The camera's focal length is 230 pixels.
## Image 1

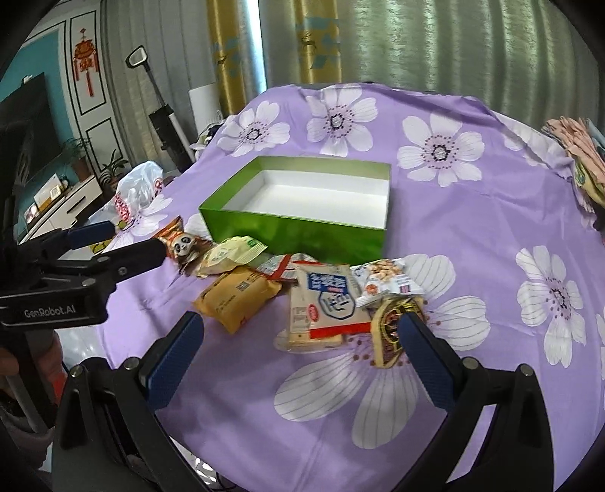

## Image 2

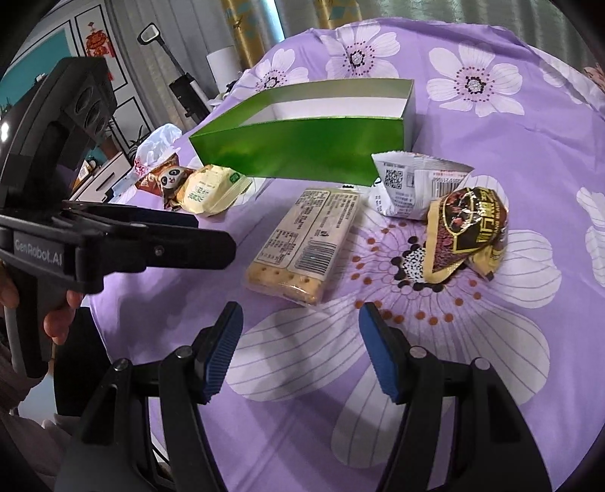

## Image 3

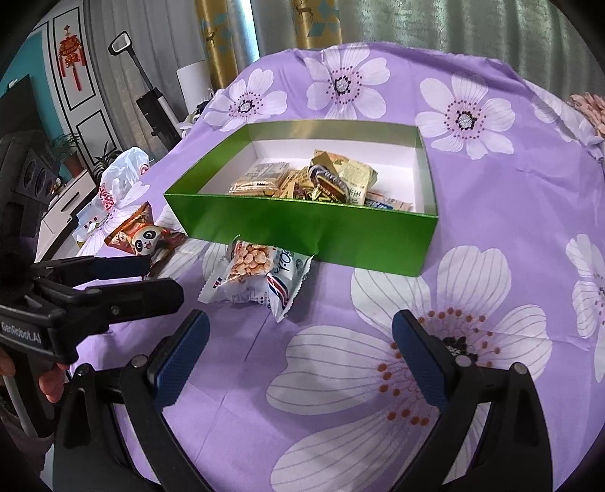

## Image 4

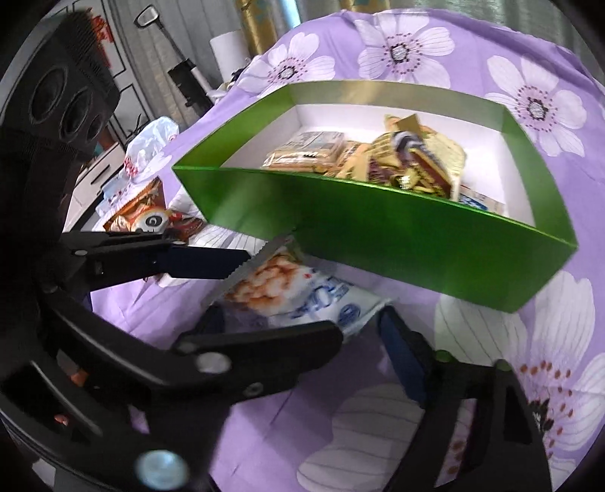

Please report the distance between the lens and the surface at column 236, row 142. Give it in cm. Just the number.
21.3
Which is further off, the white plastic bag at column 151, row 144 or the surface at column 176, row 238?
white plastic bag at column 151, row 144
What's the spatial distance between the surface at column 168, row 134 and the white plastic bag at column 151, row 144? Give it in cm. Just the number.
6.9
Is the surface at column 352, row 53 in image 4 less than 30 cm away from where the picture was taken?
nope
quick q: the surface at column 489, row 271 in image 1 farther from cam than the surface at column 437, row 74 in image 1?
nope
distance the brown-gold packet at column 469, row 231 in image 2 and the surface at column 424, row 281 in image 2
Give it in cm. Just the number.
4.4
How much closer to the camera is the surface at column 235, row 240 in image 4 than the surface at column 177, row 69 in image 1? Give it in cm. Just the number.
83.9
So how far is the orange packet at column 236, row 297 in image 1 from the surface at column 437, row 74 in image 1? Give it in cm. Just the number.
107.4
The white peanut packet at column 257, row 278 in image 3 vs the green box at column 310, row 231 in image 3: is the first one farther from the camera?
nope
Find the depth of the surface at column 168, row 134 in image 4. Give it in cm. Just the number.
61.8
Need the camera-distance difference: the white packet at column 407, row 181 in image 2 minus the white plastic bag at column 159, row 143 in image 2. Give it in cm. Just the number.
-58.3
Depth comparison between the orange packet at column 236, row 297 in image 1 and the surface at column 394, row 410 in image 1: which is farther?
orange packet at column 236, row 297 in image 1
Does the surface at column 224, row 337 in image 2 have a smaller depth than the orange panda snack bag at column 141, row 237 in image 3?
yep
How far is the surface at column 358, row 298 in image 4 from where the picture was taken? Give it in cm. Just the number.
10.4
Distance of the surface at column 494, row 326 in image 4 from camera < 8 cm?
nope
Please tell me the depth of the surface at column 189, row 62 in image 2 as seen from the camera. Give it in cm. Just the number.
109.8
